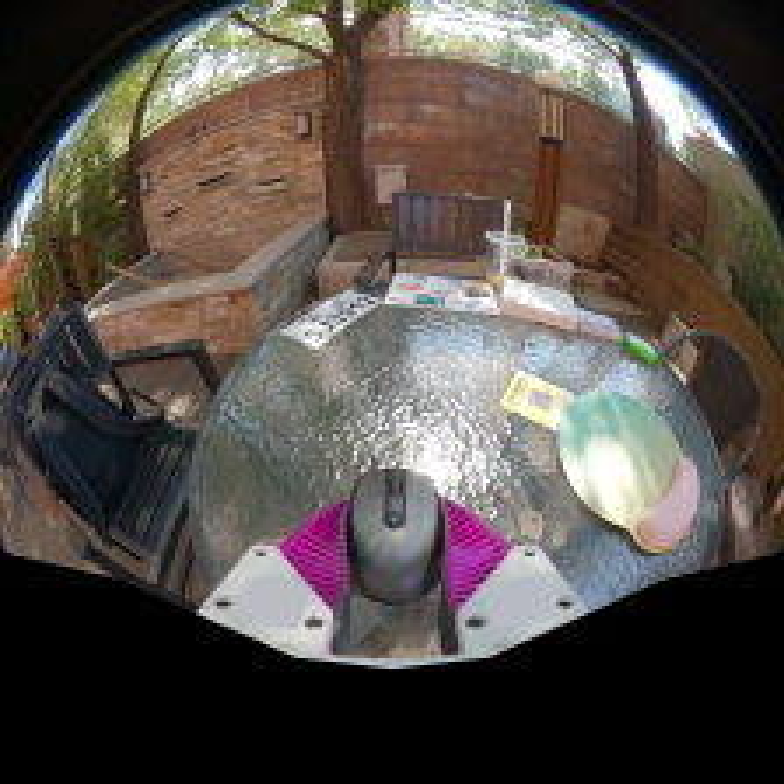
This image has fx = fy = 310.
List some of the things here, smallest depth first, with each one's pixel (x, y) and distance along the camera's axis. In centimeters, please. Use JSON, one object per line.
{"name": "green mouse pad", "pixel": [621, 456], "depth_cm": 27.8}
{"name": "yellow card", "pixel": [530, 397], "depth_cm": 35.8}
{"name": "green marker", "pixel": [631, 344], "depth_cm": 44.3}
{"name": "white printed paper", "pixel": [337, 313], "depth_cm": 50.5}
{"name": "white box", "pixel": [523, 299], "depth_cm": 50.5}
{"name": "plastic cup", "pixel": [495, 239], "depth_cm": 53.9}
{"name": "colorful magazine", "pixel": [407, 288], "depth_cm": 58.2}
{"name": "brown wooden chair", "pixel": [435, 225], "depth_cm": 110.8}
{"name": "white box", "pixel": [390, 180], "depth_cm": 257.6}

